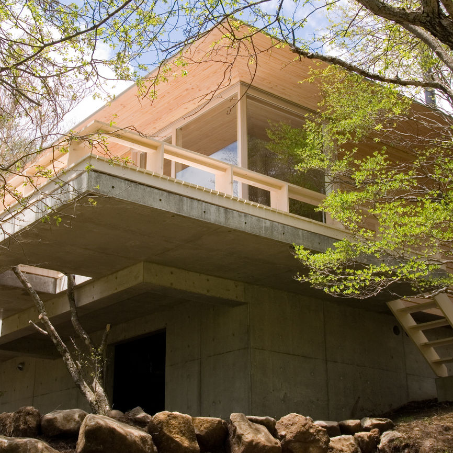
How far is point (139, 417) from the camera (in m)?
7.211
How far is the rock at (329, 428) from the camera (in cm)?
777.3
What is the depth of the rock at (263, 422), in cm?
730.1
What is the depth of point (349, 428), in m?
7.805
